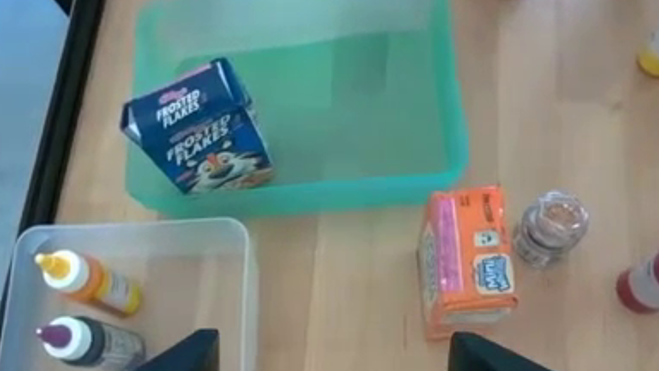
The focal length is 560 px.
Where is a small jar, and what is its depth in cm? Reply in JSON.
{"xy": [556, 227], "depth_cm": 36.6}
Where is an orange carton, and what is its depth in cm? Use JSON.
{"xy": [469, 261], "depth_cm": 30.2}
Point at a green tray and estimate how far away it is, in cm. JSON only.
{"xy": [414, 134], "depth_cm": 46.3}
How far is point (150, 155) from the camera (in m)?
0.379
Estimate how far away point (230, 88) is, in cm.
36.1
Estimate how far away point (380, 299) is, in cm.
43.1
